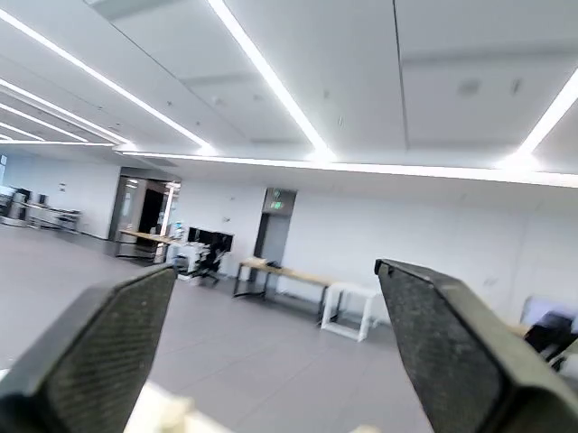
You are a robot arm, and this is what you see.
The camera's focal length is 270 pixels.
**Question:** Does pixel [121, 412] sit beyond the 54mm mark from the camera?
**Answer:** yes

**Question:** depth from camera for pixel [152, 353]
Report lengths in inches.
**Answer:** Roughly 3.3in from the viewpoint.

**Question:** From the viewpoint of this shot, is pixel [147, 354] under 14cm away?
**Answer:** yes

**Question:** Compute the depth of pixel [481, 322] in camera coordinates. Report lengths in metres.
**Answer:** Roughly 0.057m.

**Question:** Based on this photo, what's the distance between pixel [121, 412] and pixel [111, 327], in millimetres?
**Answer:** It's about 23mm.

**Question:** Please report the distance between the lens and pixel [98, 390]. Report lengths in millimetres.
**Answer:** It's about 60mm away.

